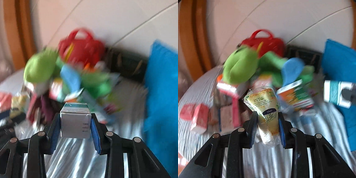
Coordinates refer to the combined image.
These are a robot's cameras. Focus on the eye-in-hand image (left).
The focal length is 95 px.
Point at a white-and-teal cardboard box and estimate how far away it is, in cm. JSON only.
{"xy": [76, 121], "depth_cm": 10.2}
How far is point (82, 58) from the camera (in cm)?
50.5
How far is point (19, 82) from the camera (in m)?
0.553
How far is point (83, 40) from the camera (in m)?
0.469
